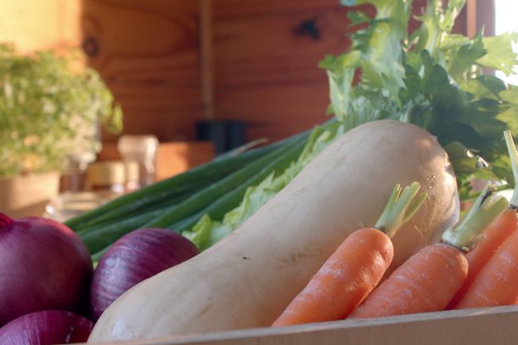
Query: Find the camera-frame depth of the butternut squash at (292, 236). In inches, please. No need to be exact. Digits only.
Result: 28
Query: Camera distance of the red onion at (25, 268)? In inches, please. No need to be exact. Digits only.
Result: 28
